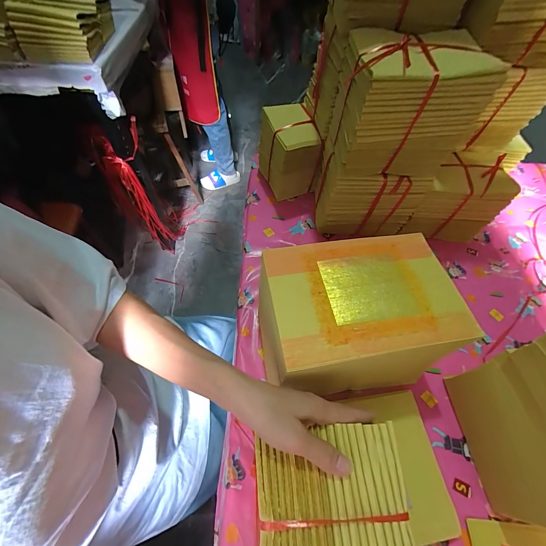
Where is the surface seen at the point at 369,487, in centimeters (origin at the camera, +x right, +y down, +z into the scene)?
(8.7, 19.5, 25.0)

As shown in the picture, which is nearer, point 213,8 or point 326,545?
point 326,545

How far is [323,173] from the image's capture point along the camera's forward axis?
521mm

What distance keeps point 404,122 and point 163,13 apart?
1302 millimetres

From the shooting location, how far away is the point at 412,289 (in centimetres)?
34.6

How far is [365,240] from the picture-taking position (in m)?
0.379

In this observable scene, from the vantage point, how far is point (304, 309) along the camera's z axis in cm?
32.3

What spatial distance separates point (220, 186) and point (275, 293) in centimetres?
146.2

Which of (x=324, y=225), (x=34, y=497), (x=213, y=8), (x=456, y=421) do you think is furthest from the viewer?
(x=213, y=8)

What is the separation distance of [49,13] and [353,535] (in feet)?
3.757

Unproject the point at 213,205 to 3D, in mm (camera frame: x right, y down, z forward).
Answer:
(-345, -396, 1611)

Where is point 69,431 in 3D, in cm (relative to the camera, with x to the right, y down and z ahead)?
(-16.8, 13.0, 22.6)

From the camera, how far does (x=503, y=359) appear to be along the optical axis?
32.8 centimetres

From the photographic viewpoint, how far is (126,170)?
3.287ft

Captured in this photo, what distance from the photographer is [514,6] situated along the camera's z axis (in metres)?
0.326

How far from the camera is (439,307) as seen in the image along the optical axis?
33.3 cm

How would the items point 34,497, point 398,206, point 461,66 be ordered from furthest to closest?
point 398,206, point 461,66, point 34,497

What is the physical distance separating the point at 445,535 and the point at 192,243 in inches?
54.26

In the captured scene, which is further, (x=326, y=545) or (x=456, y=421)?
(x=456, y=421)

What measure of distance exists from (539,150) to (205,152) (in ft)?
5.258

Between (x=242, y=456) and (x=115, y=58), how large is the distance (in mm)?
1475

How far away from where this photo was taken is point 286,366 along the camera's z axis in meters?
0.291

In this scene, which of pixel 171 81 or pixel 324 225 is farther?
pixel 171 81
